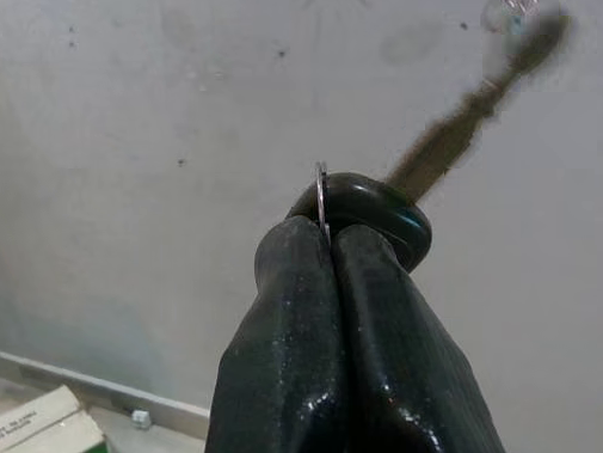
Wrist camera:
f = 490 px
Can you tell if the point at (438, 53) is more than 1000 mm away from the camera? No.
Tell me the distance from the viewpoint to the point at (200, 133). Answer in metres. 0.823 m or so.
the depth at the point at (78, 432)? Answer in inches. Its depth is about 36.6 in.
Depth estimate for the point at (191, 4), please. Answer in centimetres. It's about 74.0 cm away.
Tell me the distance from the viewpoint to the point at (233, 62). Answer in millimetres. Maybe 756 mm.
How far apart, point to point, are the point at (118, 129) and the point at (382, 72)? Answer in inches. My estimate is 18.9 in.
